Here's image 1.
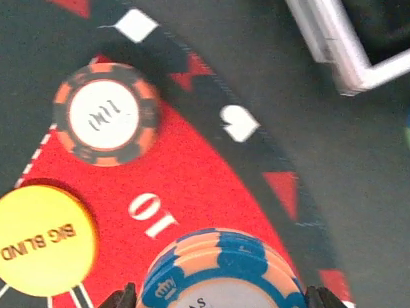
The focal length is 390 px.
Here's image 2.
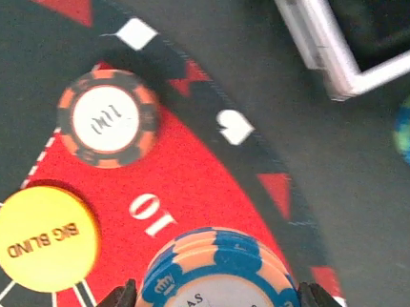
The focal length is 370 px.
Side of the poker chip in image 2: left.
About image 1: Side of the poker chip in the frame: left.
